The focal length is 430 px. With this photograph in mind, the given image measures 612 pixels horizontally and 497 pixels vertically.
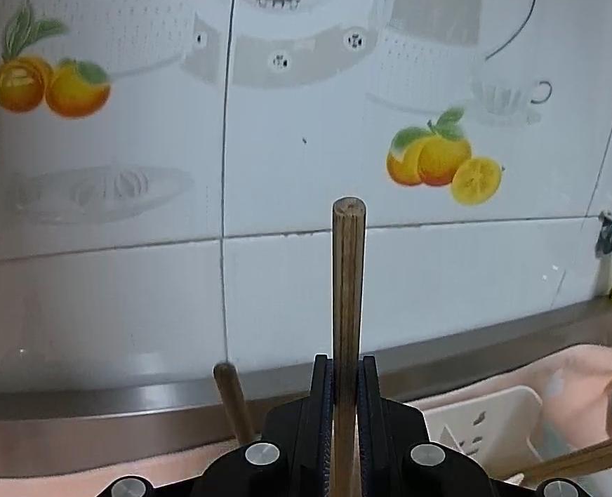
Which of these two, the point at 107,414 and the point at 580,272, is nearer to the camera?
the point at 107,414

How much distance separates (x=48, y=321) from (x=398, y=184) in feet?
0.791

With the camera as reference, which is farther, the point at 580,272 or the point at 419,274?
the point at 580,272

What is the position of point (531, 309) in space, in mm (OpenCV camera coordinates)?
(224, 60, 387)

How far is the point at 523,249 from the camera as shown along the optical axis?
0.340m

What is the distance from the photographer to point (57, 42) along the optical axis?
169 millimetres

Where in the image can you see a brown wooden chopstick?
(347,284)

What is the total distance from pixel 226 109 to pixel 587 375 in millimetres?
484

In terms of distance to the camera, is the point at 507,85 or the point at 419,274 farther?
the point at 419,274

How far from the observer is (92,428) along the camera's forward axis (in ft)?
0.830

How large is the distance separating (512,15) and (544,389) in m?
0.385

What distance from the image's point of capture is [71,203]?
0.692 ft

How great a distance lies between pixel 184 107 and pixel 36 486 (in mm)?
301

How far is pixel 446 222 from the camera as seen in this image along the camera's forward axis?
0.298 meters

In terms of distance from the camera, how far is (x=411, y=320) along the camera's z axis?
0.334m

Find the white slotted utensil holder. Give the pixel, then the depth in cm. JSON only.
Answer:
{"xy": [482, 425], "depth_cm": 27.1}

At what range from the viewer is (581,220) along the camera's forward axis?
350 millimetres

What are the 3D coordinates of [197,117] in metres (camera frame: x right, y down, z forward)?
(-0.057, -0.067, 0.212)

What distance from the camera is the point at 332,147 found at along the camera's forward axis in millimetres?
244
